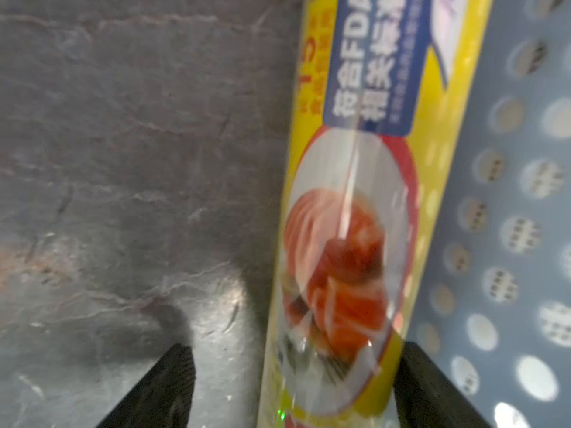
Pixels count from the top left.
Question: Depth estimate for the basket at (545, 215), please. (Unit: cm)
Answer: Close to 7.1 cm.

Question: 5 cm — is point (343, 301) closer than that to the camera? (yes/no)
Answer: No

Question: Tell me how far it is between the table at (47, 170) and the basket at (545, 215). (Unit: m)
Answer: 0.124 m or so.

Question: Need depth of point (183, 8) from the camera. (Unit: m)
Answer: About 0.071 m from the camera.

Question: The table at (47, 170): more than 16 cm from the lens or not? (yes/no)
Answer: No

